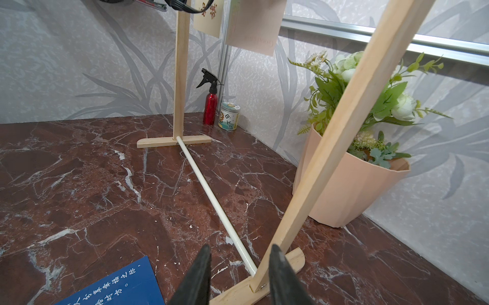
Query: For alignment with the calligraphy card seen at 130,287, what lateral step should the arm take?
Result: Left: 5.9 inches.
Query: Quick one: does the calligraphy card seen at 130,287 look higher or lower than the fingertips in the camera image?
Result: Lower.
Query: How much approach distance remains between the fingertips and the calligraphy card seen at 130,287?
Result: Roughly 2.7 inches.
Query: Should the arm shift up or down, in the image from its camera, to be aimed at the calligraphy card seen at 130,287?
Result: Down.
